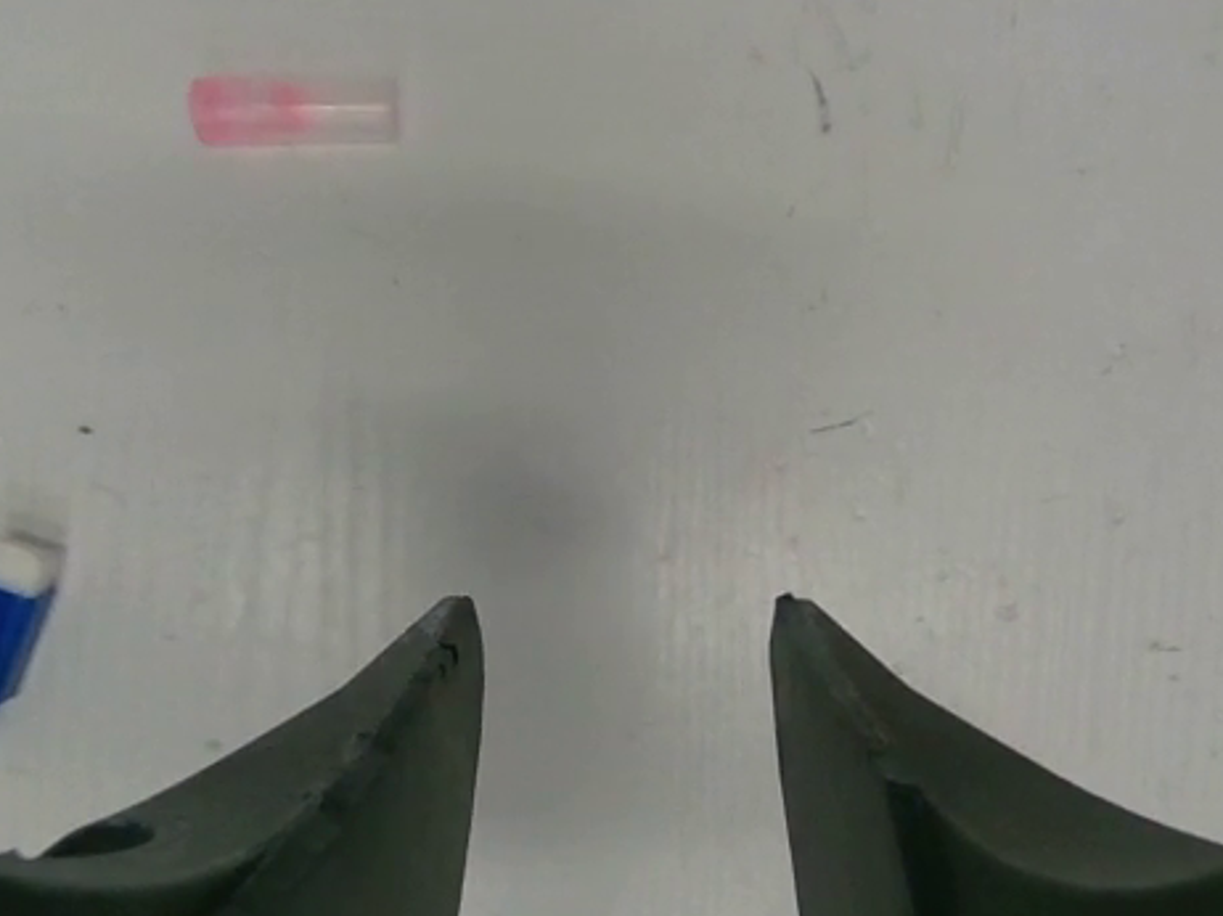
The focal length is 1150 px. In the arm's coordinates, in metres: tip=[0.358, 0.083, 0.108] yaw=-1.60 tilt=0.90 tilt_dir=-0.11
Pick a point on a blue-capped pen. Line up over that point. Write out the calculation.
Blue-capped pen: pixel (17, 567)
Going straight down, the gripper lands at: (591, 573)
Error right in the picture ≈ -0.114 m
Error up in the picture ≈ 0.003 m
Picture right, in the arm's axes = (cos(yaw), sin(yaw)) = (cos(-1.60), sin(-1.60)) = (-0.029, -1.000)
Picture up, in the arm's axes = (-sin(yaw), cos(yaw)) = (1.000, -0.029)
Move = error right * picture right + error up * picture up = -0.114 * (-0.029, -1.000) + 0.003 * (1.000, -0.029) = (0.006, 0.114) m
New position = tip + move = (0.358, 0.083) + (0.006, 0.114) = (0.364, 0.197) m
Distance to move = sqrt(0.006^2 + 0.114^2) = 0.114 m
Already lined up (within 0.02 m)? 0.114 >= 0.02, so no
